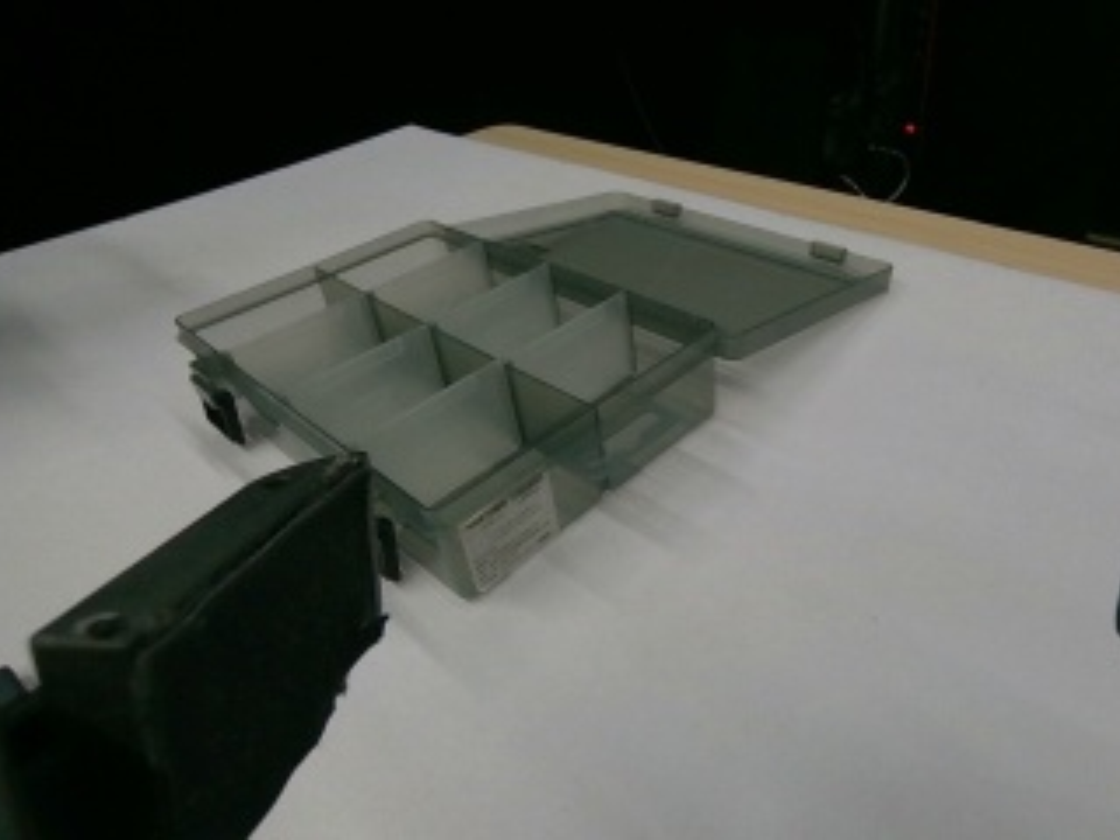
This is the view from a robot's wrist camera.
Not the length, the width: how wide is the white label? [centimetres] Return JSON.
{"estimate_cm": 3.3}

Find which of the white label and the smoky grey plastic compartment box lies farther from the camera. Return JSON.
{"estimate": "smoky grey plastic compartment box"}

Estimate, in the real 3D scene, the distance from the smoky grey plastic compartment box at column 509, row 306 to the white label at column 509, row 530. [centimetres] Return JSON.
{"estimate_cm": 12.6}

